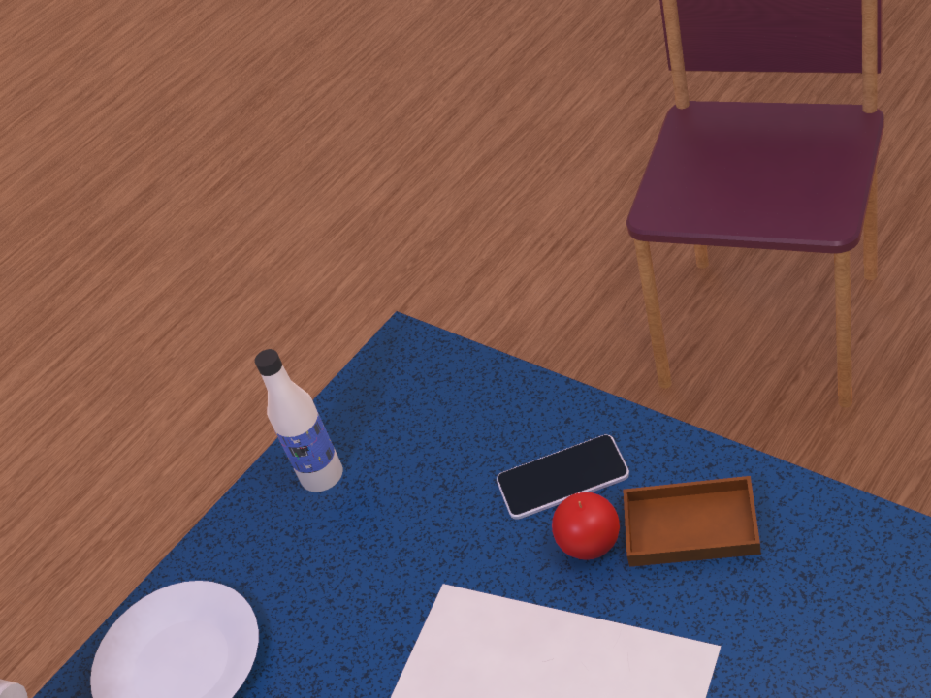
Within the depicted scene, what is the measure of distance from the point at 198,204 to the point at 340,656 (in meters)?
2.349

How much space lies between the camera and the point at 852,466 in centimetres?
258.6

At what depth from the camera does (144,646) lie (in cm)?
162.9

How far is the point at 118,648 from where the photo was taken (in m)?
1.622

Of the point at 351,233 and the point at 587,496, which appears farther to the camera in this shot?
the point at 351,233

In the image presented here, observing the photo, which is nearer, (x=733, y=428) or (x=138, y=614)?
(x=138, y=614)

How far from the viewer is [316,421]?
1679 millimetres

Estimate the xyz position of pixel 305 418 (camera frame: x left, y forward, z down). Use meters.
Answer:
(0.202, 1.657, 0.088)

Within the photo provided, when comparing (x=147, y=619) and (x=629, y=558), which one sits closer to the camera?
(x=629, y=558)

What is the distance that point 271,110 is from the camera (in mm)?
3947

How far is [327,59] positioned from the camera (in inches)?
160.46

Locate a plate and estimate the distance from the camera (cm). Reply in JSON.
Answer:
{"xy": [178, 645], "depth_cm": 161.9}

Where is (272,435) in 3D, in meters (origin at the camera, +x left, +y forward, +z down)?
(0.443, 2.997, 0.199)

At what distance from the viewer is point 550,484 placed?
1660 mm

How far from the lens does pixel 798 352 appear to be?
2822 millimetres

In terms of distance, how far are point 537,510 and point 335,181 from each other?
2.140 meters

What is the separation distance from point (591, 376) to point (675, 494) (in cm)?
130.4

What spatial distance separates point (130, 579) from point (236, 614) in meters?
1.264

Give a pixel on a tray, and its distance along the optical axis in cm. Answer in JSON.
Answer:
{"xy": [690, 522], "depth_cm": 157.9}
